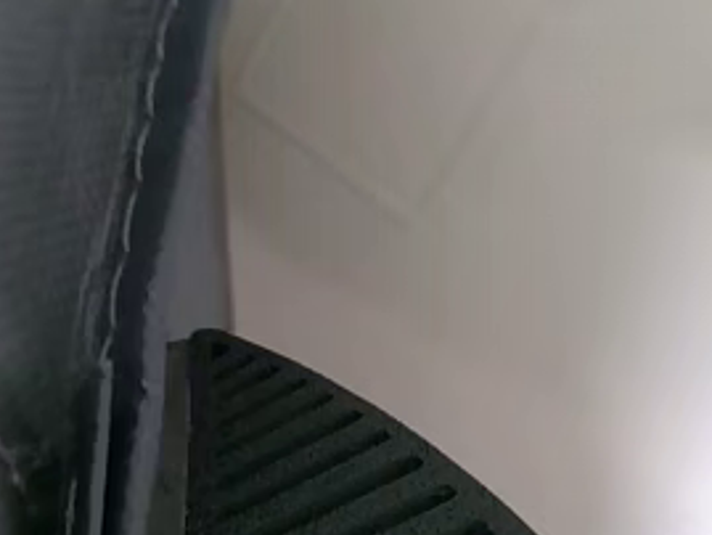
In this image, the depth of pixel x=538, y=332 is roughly 7.7in.
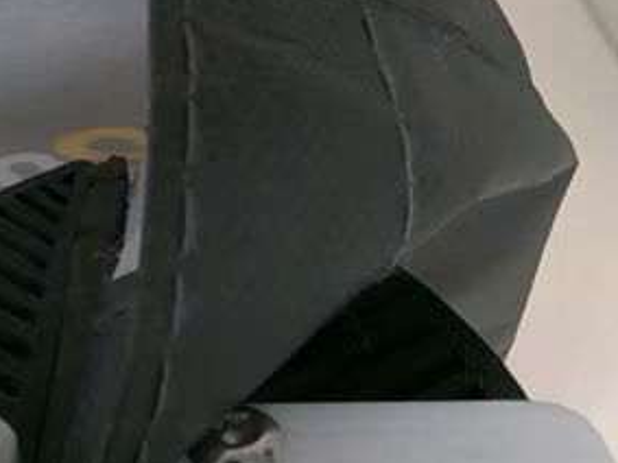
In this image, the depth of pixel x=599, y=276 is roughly 18.2in.
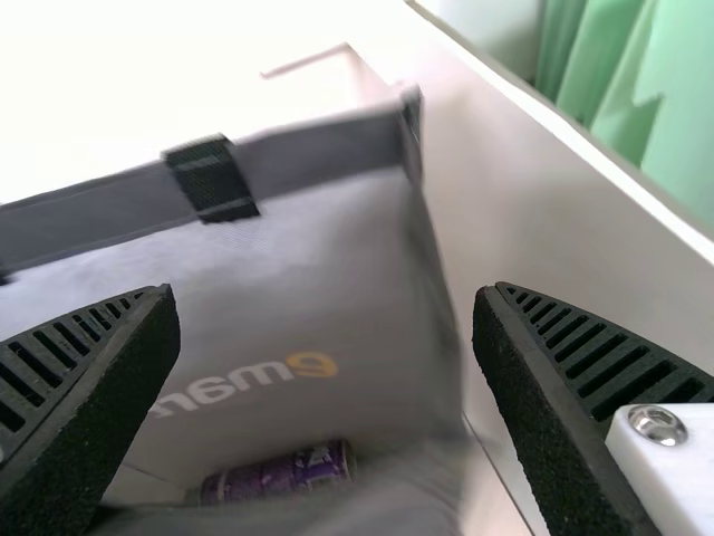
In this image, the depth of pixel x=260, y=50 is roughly 11.5in.
